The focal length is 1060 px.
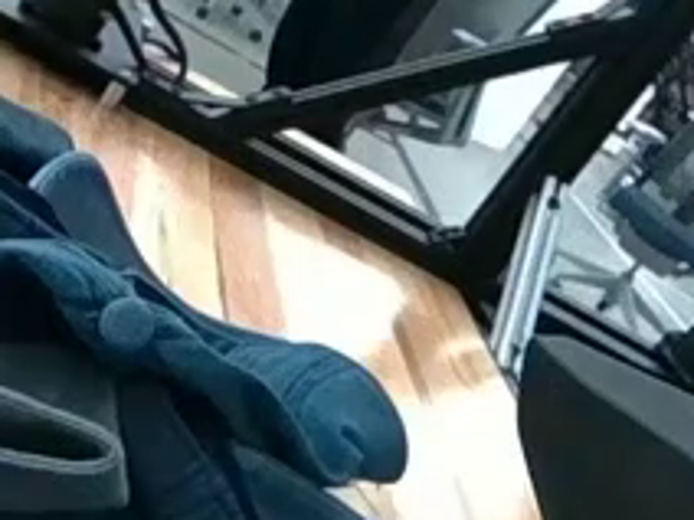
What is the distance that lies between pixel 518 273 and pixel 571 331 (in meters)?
0.103

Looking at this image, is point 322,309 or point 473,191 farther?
point 473,191

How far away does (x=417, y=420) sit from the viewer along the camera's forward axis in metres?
0.601

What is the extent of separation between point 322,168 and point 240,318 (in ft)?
0.868

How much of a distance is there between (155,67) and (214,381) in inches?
19.42

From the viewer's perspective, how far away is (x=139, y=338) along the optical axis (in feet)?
0.993

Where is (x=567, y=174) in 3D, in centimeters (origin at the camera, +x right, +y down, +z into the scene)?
(16.5, -6.6, 83.9)

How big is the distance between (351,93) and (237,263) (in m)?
0.216

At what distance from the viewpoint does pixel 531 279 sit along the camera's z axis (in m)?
0.822

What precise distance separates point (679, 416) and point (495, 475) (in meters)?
0.530

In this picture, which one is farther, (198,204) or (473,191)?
(473,191)

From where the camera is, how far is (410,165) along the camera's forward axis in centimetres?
86.4

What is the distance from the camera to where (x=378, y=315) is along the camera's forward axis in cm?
70.1

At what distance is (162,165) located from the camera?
68.7cm

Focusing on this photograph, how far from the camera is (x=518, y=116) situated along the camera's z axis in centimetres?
85.7

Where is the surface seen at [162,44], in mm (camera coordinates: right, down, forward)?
(-138, -160, 769)

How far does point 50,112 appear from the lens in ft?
2.129

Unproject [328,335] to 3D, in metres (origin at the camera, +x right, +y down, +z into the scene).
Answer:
(-0.013, 0.043, 0.627)

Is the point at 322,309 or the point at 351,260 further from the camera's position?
the point at 351,260

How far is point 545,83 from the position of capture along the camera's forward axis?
0.846 m

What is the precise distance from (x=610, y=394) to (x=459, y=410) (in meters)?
0.562
